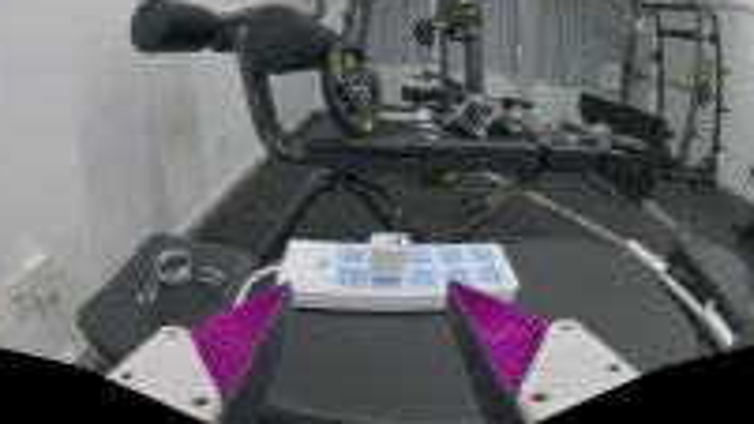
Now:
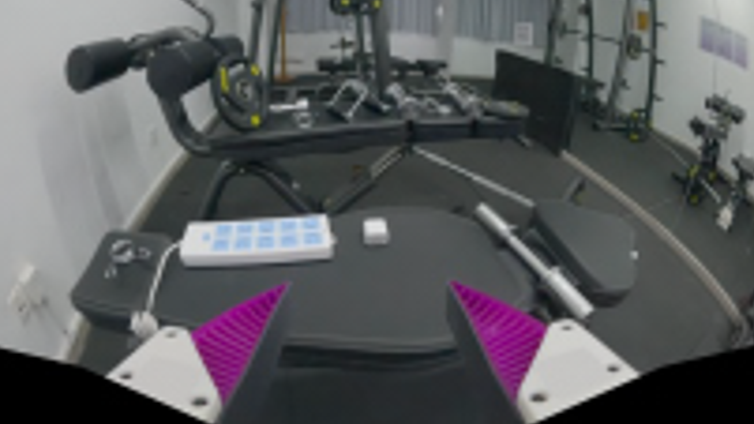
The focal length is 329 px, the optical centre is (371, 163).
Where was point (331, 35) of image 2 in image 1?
[413, 66]
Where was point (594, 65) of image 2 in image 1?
[664, 114]
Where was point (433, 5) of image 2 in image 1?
[513, 45]
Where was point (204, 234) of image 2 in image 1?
[319, 258]
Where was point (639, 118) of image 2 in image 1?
[706, 168]
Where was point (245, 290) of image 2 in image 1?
[396, 352]
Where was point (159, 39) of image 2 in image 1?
[255, 13]
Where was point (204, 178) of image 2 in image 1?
[274, 195]
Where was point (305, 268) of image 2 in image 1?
hidden
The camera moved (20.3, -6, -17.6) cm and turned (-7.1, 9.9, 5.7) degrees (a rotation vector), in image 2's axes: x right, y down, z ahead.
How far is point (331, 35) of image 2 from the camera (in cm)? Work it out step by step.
Same point in image 1: (413, 66)
Lens distortion: too large to triangulate
Estimated depth ~ 439.7 cm
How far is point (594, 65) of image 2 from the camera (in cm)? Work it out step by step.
Same point in image 1: (664, 114)
Lens distortion: too large to triangulate
Estimated depth ~ 429.7 cm
